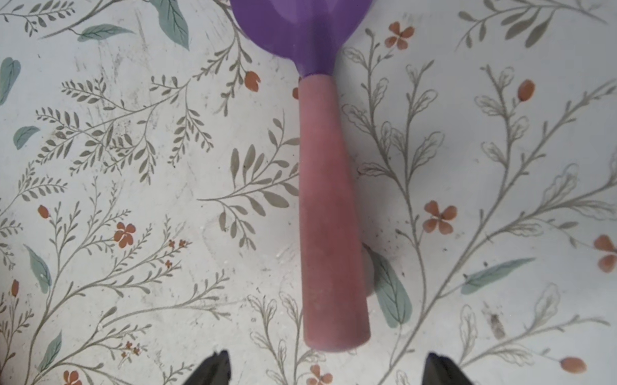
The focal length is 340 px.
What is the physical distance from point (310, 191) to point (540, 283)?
3.76 inches

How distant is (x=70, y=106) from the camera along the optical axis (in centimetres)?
21.6

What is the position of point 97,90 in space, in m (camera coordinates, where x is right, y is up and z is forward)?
(-0.123, 0.056, 0.208)

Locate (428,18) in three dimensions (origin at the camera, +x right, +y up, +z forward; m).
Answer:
(0.052, 0.070, 0.142)

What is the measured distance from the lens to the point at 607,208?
0.394 feet

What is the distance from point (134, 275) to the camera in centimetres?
19.7

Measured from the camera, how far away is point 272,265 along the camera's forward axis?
0.552 ft

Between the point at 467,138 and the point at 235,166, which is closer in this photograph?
the point at 467,138

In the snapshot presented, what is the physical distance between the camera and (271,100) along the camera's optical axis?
0.554ft

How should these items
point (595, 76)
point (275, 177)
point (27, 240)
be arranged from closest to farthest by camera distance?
point (595, 76) → point (275, 177) → point (27, 240)

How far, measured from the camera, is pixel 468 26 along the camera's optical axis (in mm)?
136

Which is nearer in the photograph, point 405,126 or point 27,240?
point 405,126

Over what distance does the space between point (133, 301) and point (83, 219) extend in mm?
56

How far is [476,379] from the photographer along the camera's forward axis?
13.6 centimetres

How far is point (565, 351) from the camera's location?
0.125m

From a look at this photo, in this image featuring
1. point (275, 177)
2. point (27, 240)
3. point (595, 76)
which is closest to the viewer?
point (595, 76)

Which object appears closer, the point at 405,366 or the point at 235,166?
the point at 405,366

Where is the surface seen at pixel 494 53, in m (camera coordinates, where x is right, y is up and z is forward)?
(0.076, 0.053, 0.133)

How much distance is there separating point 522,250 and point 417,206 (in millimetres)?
44

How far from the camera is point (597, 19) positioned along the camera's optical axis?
120mm

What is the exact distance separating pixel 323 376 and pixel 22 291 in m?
0.197

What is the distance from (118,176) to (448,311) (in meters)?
0.184
